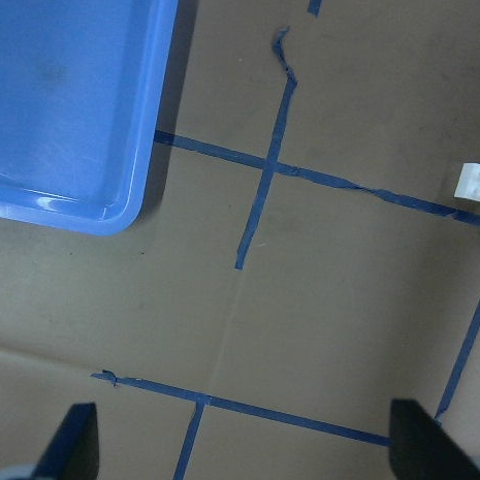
**Question:** Along the gripper's pointing direction, how far is the fingertip plane from the tray at <7, 94>?
Options: 28.7 centimetres | 45.5 centimetres | 11.4 centimetres | 18.1 centimetres
**Answer:** 28.7 centimetres

**Question:** For alignment with the tray at <7, 94>, what lateral step should the arm take?
Options: 19.0 centimetres right | 19.0 centimetres left
**Answer:** 19.0 centimetres left

**Question:** Need the vertical delta between the gripper's pointing axis and the tray at <7, 94> in tool coordinates.
Options: 15.6 centimetres down | 15.6 centimetres up
**Answer:** 15.6 centimetres up

